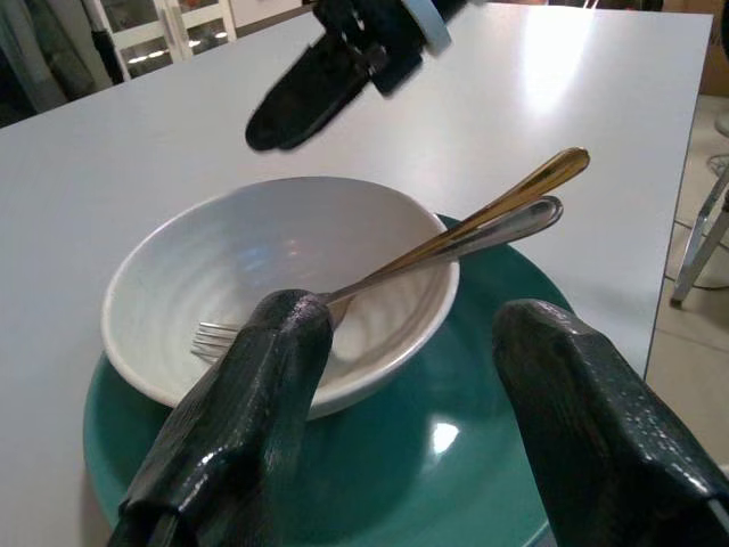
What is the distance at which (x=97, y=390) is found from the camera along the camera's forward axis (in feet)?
0.66

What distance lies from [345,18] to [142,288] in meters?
0.15

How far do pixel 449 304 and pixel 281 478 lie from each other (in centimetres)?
12.0

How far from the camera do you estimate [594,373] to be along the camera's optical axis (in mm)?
67

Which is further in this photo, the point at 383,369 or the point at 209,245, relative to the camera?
the point at 209,245

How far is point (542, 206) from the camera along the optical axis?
190 mm

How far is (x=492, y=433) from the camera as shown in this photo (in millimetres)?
196

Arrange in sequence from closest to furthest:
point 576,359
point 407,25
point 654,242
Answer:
point 576,359, point 407,25, point 654,242

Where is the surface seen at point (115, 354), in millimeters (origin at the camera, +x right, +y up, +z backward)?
(-90, -29, -166)

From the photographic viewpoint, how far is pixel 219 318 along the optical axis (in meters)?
0.24

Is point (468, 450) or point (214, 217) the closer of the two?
point (468, 450)

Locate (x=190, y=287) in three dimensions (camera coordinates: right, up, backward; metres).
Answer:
(-0.088, -0.007, -0.233)

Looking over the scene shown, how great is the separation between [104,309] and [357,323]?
0.12 m

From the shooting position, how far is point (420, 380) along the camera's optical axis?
22.0cm

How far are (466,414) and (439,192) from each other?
0.20 metres

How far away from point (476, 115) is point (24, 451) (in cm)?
44.8

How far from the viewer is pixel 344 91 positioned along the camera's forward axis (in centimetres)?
21.2

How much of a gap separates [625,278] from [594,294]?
0.03 m

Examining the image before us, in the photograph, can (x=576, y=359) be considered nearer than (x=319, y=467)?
Yes

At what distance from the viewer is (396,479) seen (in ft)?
0.60

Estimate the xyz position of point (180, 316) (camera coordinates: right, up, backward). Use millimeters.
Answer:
(-90, -20, -223)

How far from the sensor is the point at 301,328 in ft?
0.27

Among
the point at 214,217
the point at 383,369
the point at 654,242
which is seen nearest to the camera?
the point at 383,369
